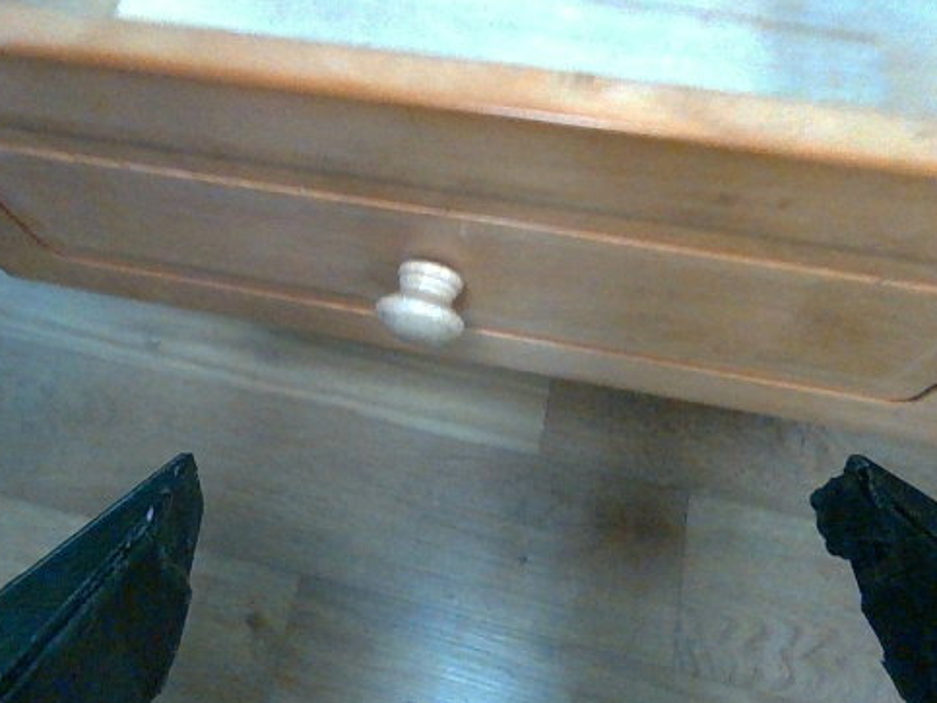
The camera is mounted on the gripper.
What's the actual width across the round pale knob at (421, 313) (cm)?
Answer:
2.1 cm
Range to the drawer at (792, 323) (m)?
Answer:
0.203 m
